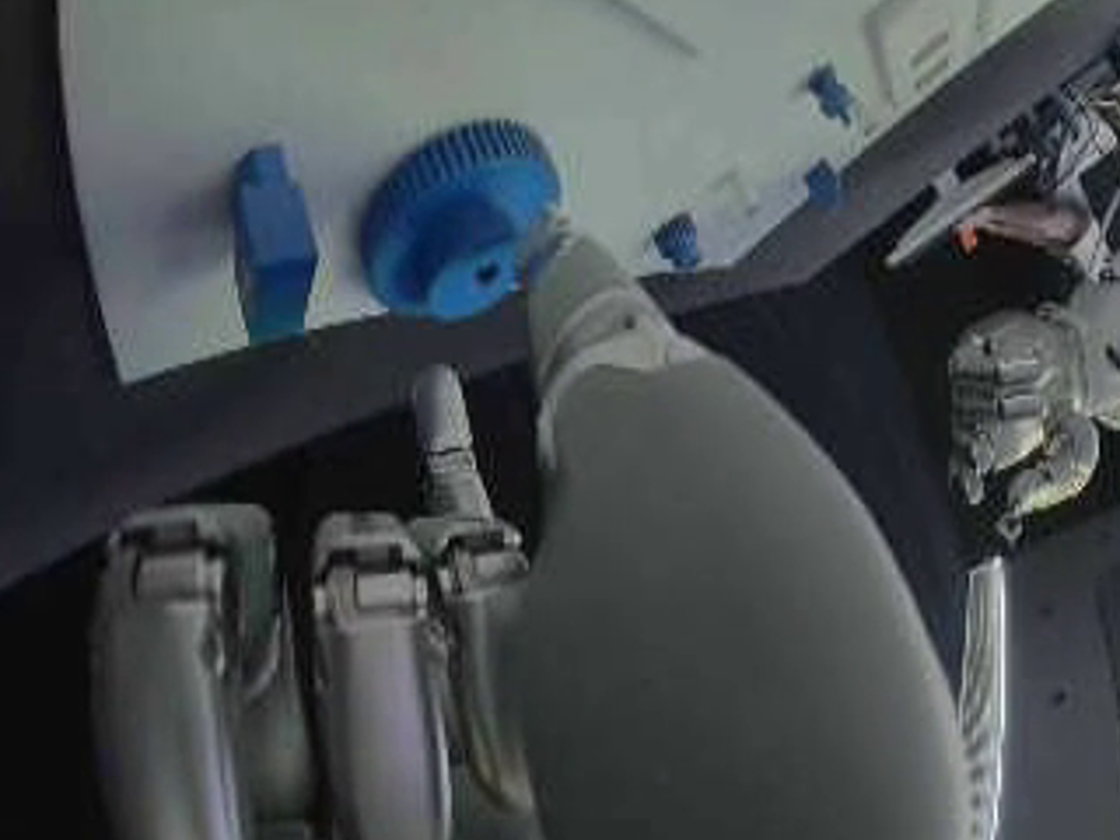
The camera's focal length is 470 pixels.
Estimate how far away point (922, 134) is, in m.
0.301
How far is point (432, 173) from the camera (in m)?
0.104
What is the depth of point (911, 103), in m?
0.225
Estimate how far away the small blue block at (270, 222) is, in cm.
8.0
